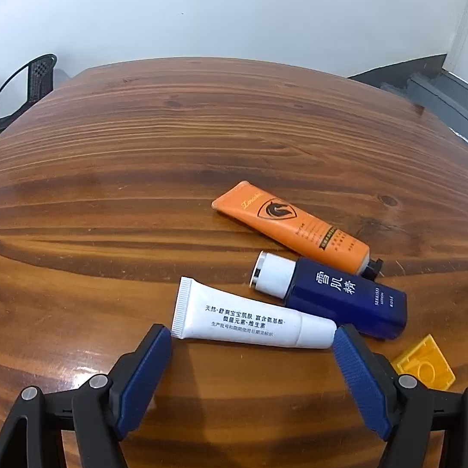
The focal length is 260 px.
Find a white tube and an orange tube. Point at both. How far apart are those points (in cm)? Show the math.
White tube: at (251, 322), depth ≈ 11.8 cm
Orange tube: at (294, 226), depth ≈ 15.3 cm
Gap across the image ≈ 5.5 cm
Depth gap = 15.3 - 11.8 = 3.5 cm
Total distance = √(gap across the image² + depth gap²) = √(5.5² + 3.5²) = 6.5 cm
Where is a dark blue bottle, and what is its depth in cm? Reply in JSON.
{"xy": [341, 299], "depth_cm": 12.5}
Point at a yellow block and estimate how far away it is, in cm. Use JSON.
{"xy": [425, 363], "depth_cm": 10.6}
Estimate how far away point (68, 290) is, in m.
0.129
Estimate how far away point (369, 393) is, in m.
0.074
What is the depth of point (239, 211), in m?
0.163
